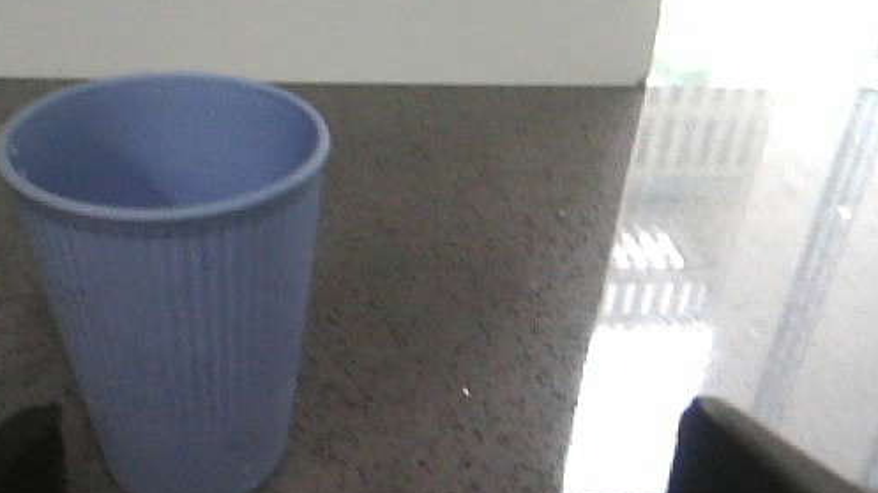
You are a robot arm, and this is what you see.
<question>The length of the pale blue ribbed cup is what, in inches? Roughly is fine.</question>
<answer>I make the pale blue ribbed cup about 5 in.</answer>
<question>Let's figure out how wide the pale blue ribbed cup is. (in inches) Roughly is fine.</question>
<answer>Around 3 in, I'd say.</answer>
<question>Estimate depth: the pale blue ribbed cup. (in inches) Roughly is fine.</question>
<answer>About 11 in.</answer>
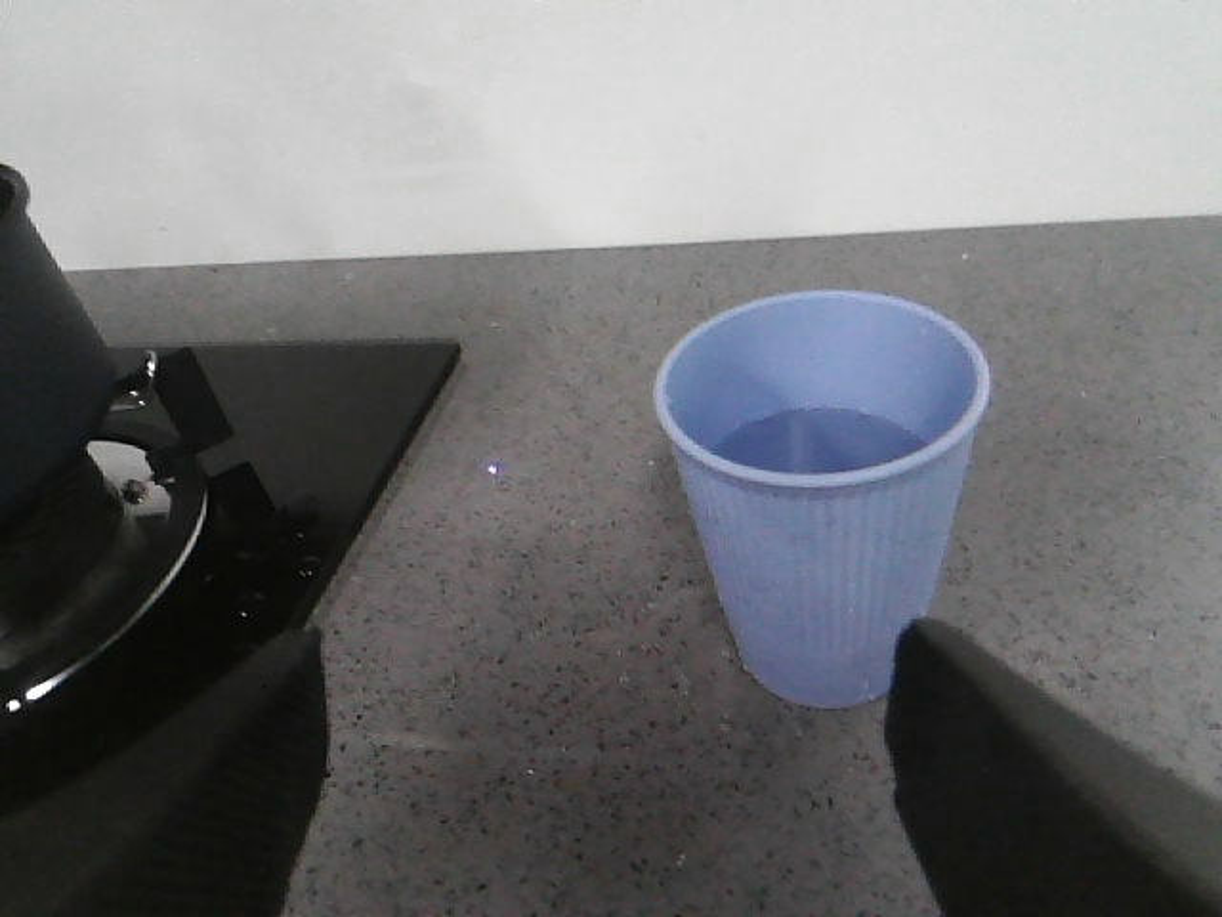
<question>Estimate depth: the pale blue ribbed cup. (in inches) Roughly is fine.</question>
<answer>About 9 in.</answer>
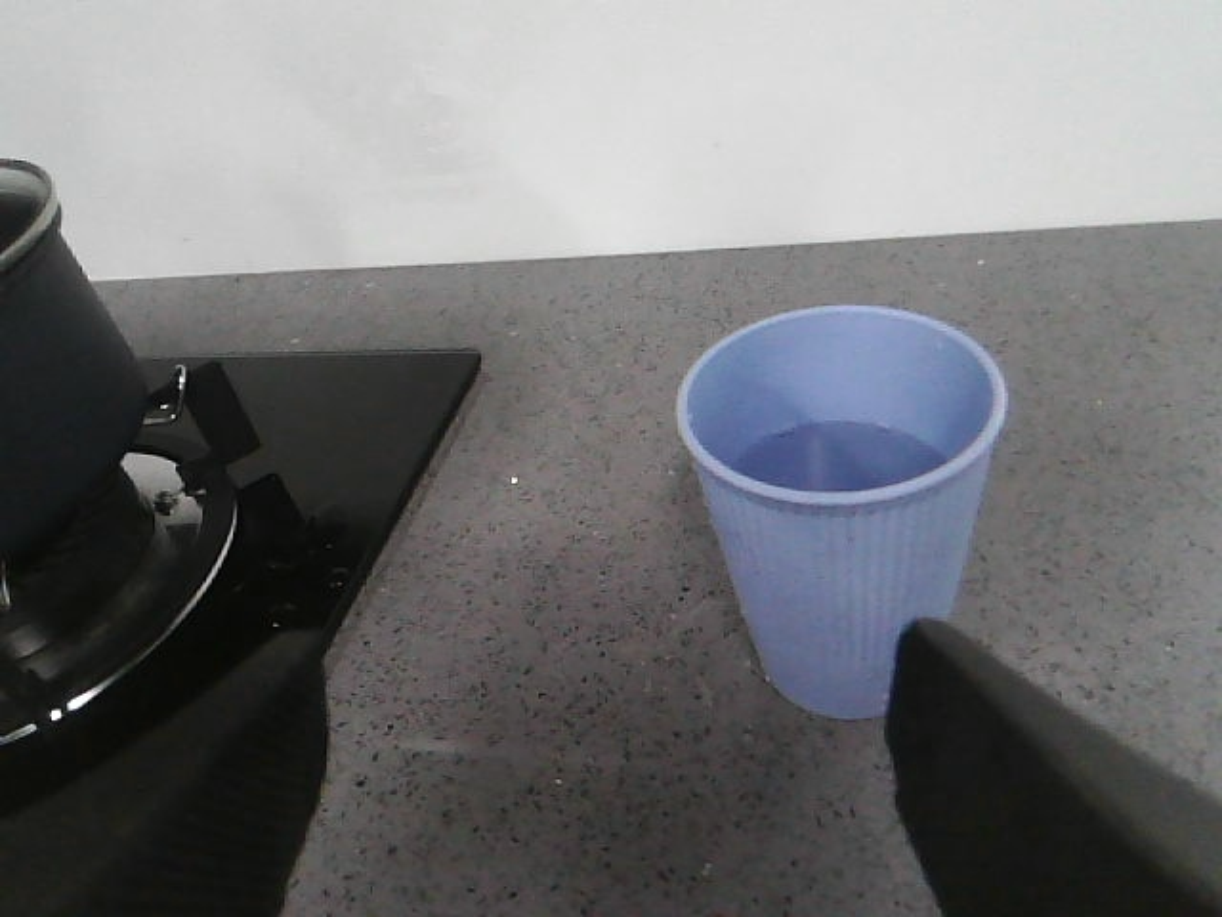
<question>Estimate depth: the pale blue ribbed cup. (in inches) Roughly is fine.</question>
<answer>About 9 in.</answer>
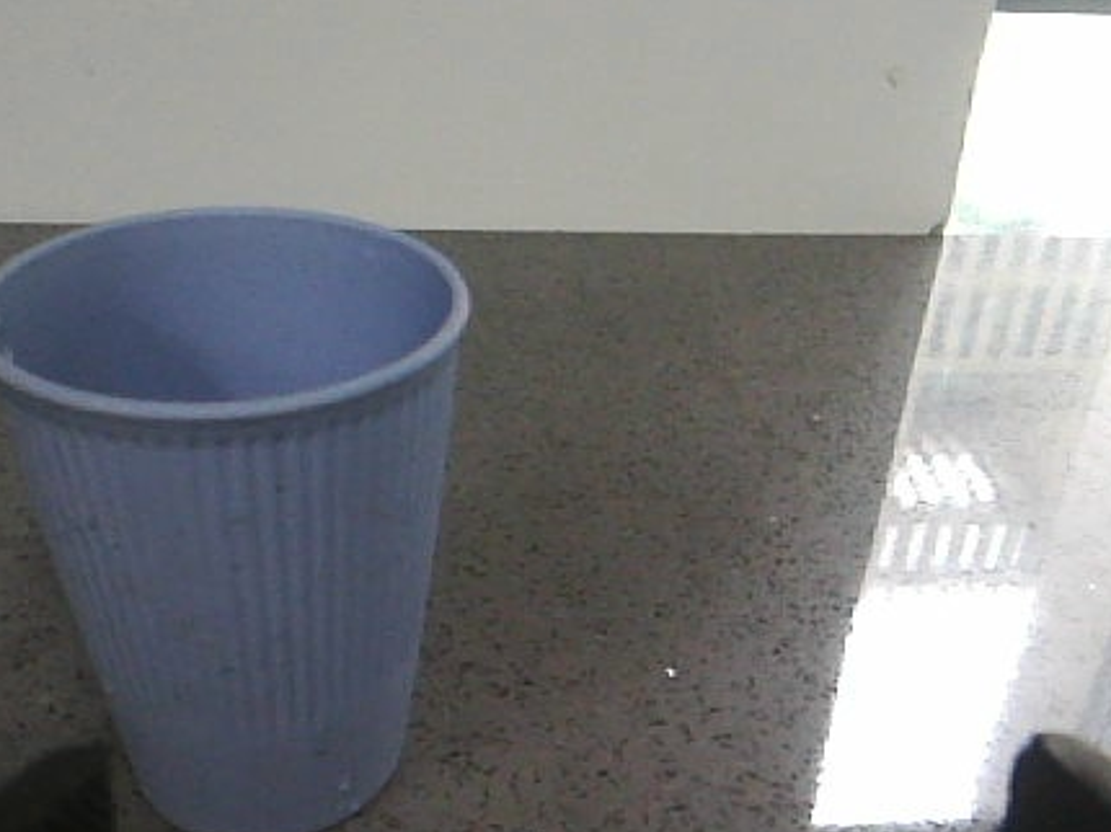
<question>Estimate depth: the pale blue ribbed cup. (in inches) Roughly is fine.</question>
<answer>About 10 in.</answer>
